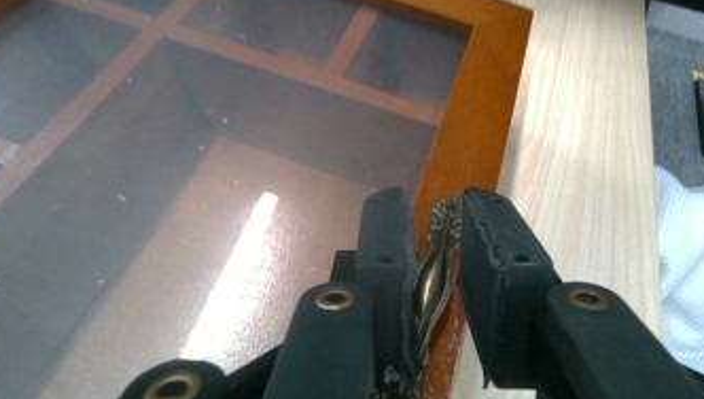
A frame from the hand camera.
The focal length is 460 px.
Operator: What's the depth to the point at [79, 253]?
Options: 23cm | 12cm
Robot: 12cm
Operator: I want to know how far the point at [297, 126] is from the point at [79, 253].
Options: 8cm | 12cm | 20cm
Robot: 8cm
Operator: Who is nearer to the camera, the point at [658, 39] or the point at [365, 134]?
Options: the point at [658, 39] | the point at [365, 134]
Robot: the point at [365, 134]
